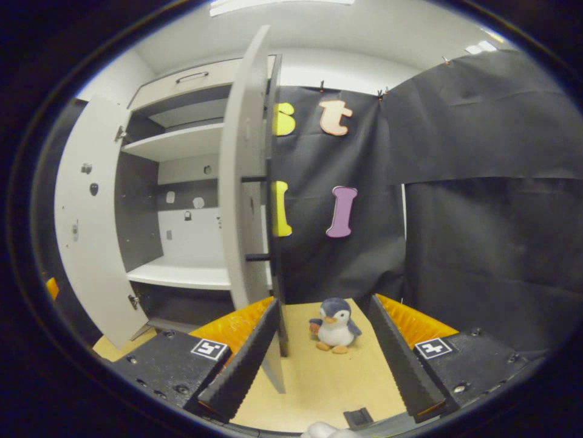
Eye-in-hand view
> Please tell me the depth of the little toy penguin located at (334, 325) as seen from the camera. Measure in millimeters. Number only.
479
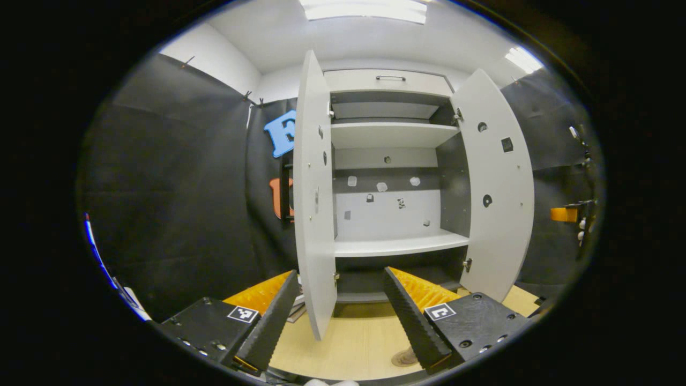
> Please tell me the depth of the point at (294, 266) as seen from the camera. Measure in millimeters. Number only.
969
